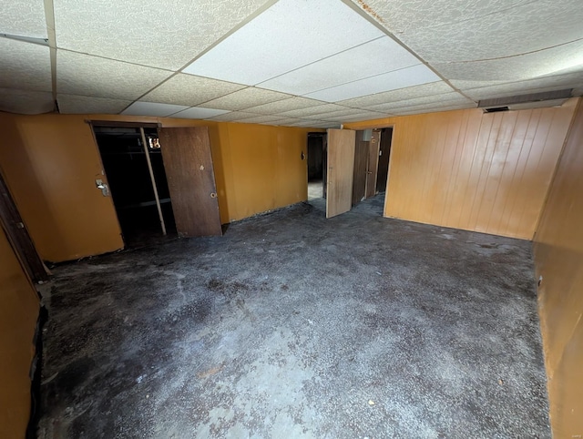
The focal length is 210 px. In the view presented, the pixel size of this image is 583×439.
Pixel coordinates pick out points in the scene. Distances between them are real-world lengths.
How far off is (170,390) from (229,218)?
3508mm

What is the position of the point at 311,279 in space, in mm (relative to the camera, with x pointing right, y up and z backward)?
(244, -745, -2596)

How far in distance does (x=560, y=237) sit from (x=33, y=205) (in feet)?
20.4

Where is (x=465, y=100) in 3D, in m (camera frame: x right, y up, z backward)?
(2.38, 1.62, -2.84)

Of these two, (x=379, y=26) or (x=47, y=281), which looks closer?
(x=379, y=26)

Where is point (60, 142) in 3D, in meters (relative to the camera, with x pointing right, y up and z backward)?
(-3.18, 1.06, -2.86)

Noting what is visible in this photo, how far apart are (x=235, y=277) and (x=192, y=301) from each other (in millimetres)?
573

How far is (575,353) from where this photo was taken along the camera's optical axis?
45.8 inches

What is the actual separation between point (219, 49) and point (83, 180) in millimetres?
3284

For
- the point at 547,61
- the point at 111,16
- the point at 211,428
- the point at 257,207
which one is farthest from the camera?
the point at 257,207

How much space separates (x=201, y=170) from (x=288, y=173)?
2.46 meters

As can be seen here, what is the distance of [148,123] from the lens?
3.44 m

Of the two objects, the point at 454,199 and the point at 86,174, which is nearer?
the point at 86,174

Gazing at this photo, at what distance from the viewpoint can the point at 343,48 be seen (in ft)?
4.10

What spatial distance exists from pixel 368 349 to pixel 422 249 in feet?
7.27

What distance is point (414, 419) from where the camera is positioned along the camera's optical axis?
1.24 m

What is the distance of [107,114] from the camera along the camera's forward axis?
10.1ft

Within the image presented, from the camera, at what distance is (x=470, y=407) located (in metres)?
1.28

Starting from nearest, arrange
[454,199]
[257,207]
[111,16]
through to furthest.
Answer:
[111,16] → [454,199] → [257,207]

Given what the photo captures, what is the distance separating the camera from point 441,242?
11.3ft

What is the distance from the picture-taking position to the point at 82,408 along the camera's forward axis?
134cm

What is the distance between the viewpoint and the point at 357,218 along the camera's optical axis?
4.76m

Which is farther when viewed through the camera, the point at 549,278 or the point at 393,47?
the point at 549,278
